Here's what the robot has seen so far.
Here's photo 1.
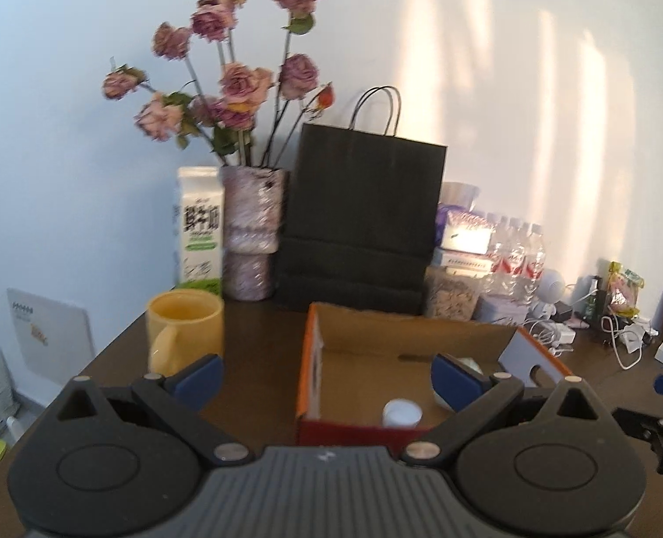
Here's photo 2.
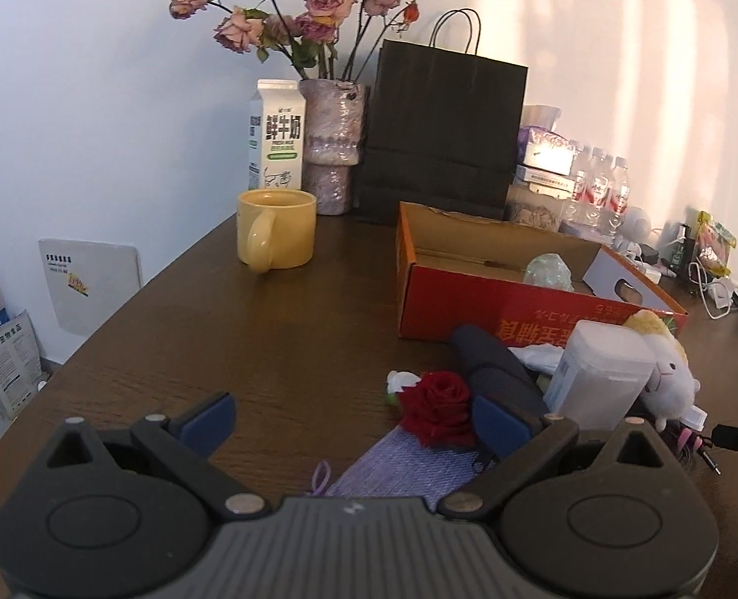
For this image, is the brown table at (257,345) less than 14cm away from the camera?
nope
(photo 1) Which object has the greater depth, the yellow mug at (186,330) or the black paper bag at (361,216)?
the black paper bag
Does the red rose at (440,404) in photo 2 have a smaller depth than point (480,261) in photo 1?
yep
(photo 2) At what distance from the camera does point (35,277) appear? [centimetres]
88.1cm
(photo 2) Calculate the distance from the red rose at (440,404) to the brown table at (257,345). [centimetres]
16.4cm
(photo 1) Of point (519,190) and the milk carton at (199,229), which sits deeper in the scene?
point (519,190)
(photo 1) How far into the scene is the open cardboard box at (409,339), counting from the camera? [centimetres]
46.2cm
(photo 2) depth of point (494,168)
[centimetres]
59.6cm
